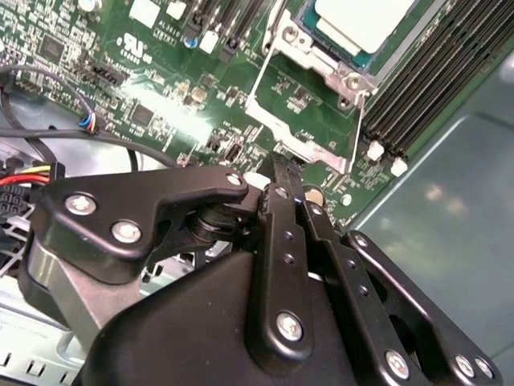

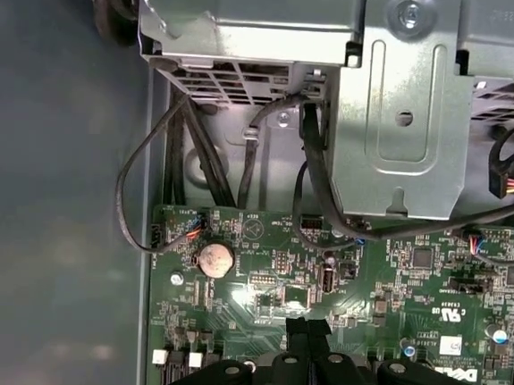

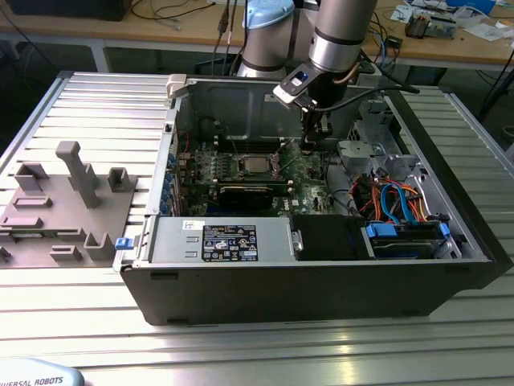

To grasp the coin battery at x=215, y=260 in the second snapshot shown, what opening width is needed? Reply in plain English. 0.8 in wide.
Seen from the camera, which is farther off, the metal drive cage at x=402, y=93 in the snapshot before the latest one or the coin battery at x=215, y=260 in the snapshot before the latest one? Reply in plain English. The coin battery is farther.
